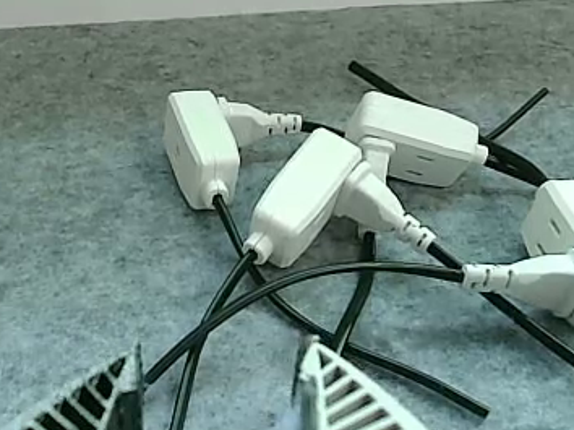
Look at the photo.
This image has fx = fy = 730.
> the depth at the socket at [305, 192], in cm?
about 28.1 centimetres
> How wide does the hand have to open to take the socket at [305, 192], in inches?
about 1.0 inches
